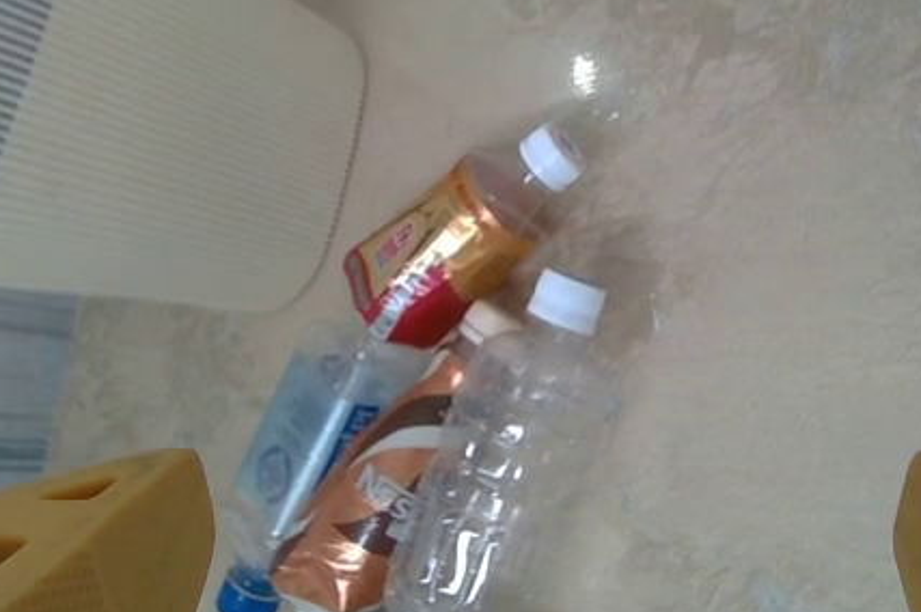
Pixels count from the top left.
what's the forward distance to the white cap at 564,302 from the fingertips along the tool axis
A. 50 centimetres
B. 23 centimetres
C. 109 centimetres
Answer:
B.
